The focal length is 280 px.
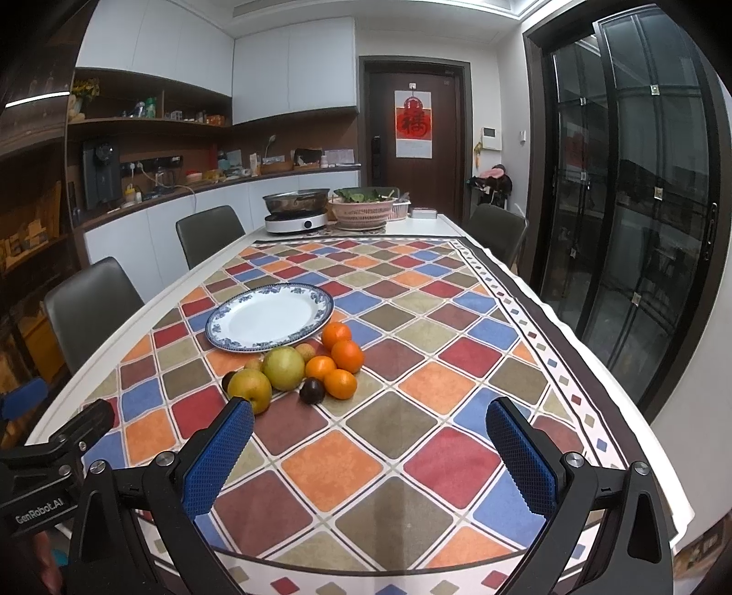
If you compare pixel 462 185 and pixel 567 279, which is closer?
pixel 567 279

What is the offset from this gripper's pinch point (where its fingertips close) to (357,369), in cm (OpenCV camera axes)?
(-1.6, 2.5, 19.3)

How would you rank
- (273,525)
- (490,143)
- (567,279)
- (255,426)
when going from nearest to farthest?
(273,525) → (255,426) → (567,279) → (490,143)

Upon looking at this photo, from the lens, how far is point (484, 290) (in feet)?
1.77

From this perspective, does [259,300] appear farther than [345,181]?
No

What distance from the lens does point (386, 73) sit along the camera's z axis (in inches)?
73.88

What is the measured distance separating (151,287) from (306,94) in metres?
1.73

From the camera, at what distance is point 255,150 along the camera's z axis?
2045 millimetres

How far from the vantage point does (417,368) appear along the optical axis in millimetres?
339

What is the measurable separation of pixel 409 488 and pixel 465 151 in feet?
8.54

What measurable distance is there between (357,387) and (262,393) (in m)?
0.11

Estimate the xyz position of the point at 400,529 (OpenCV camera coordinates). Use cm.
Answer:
(2.3, 16.3, 16.9)

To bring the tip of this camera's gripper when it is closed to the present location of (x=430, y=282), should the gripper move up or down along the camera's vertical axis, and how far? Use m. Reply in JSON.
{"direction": "up", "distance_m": 0.104}

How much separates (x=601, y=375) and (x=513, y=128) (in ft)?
7.48

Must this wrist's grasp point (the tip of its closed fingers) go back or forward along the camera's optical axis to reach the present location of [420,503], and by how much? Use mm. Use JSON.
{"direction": "forward", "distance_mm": 60}

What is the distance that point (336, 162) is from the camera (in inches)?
83.25

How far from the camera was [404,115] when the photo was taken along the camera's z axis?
2082 mm

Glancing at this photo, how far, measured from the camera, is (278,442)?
0.24 m

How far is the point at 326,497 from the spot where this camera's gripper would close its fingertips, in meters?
0.14

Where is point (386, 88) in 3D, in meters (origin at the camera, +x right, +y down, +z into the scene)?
(0.145, -2.066, 1.958)

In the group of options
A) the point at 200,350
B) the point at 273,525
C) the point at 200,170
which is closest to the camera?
the point at 273,525

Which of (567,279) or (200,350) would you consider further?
(567,279)

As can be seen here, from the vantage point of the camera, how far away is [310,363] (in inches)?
12.32

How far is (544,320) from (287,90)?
7.494 ft

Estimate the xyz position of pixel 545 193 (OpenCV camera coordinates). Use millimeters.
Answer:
(1249, -867, 1595)

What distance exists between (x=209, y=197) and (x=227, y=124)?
922 millimetres

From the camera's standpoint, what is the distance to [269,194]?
78.77 inches
